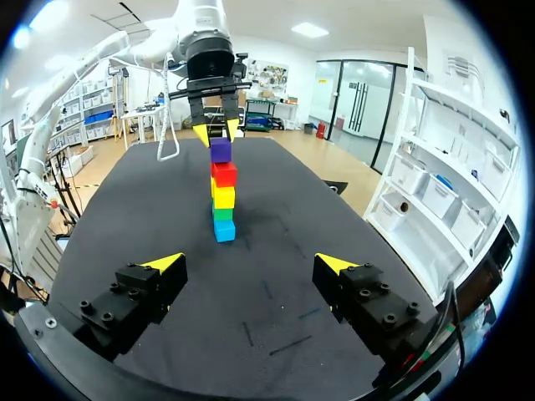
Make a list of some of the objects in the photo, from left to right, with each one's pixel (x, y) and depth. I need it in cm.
- white table: [155, 114], 188.9 cm
- green cube: [218, 214], 27.8 cm
- yellow cube: [224, 197], 26.0 cm
- red cube: [225, 174], 25.5 cm
- blue cube: [225, 230], 27.8 cm
- red fire extinguisher: [319, 134], 449.8 cm
- glass door: [323, 103], 432.0 cm
- glass door: [365, 87], 286.9 cm
- white plastic bin: [389, 215], 116.0 cm

